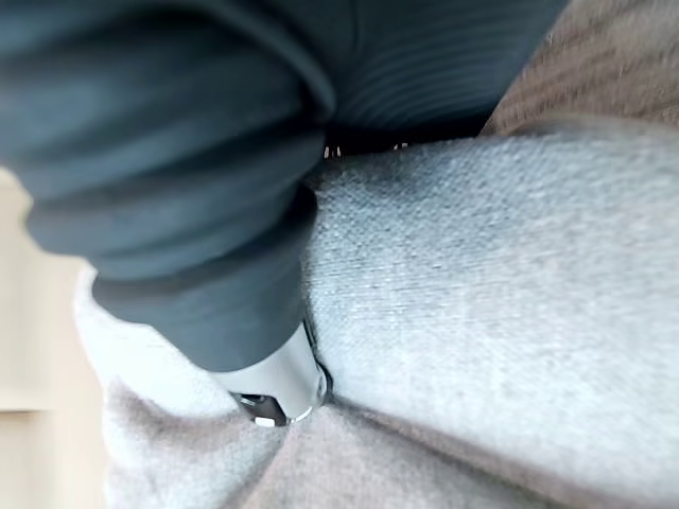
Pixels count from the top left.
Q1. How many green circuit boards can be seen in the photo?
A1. none

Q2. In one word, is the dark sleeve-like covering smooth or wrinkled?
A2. wrinkled

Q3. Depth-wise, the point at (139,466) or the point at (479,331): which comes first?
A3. point at (479,331)

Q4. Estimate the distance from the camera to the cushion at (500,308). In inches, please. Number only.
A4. 2.9

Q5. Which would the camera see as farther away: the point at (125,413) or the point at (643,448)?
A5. point at (125,413)

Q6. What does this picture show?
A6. A dark, ribbed sleeve-like cover with a silvery end piece presses against pale grey, fabric-covered padding.

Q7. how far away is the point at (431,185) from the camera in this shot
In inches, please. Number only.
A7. 2.9

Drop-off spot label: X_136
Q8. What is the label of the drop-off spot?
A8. X_136

